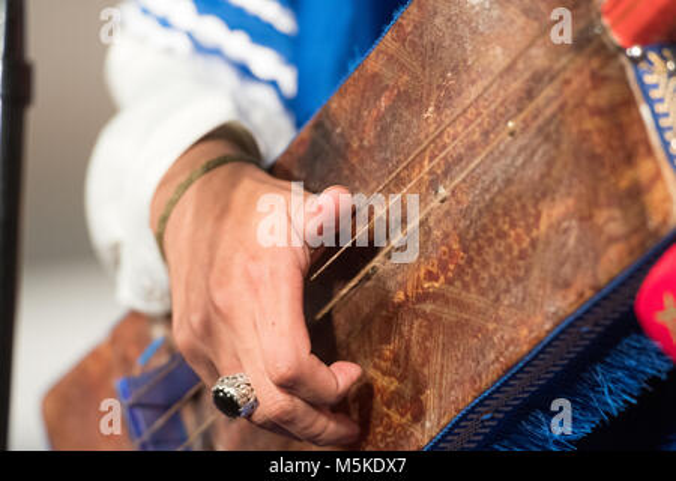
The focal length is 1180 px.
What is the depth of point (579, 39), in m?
0.535
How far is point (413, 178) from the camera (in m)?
0.583
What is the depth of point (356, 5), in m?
0.688
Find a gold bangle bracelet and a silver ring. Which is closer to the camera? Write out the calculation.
Gold bangle bracelet: at (188, 185), depth ≈ 70.0 cm
Silver ring: at (235, 396), depth ≈ 60.5 cm
Comparison: 60.5 < 70.0
Closer: silver ring
